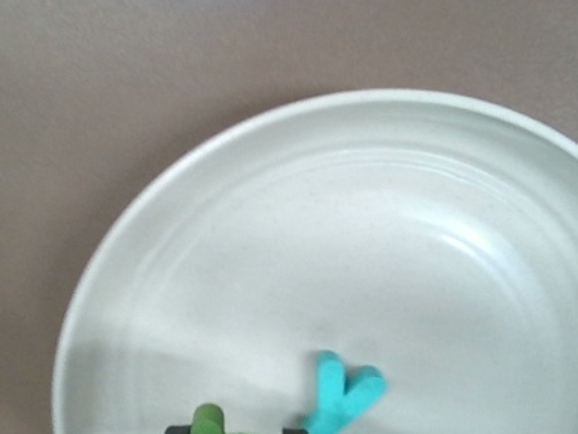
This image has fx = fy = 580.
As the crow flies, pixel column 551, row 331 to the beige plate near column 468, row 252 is four centimetres.
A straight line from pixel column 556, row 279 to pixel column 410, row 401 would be six centimetres long.
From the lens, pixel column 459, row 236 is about nineteen centimetres away.
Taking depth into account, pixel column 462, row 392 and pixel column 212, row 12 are fifteen centimetres apart.
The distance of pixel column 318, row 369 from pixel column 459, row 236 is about six centimetres.
